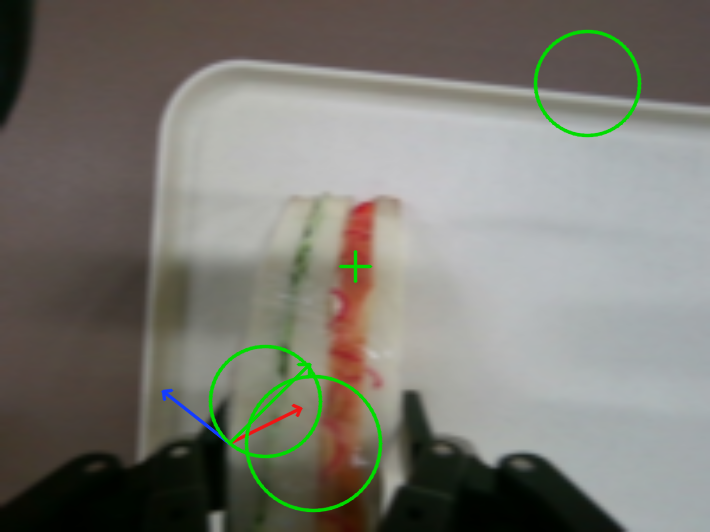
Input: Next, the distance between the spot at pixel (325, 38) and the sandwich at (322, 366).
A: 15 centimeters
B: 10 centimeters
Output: A
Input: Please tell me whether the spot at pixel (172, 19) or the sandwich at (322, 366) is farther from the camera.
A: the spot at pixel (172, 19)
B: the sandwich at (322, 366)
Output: A
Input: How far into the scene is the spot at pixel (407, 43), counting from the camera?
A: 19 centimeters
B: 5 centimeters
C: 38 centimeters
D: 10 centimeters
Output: A
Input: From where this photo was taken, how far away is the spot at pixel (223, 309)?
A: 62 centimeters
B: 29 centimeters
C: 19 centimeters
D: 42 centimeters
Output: C
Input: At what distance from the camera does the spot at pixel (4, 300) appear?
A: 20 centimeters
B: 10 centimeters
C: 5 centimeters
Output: A
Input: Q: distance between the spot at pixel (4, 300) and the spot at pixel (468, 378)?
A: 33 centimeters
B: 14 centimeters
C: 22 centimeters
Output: C
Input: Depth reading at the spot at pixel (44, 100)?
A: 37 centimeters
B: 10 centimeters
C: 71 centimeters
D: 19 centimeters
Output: D
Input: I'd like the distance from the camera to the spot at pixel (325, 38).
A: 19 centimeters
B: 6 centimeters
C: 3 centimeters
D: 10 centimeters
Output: A
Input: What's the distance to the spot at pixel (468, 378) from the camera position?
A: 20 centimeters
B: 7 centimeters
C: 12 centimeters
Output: A
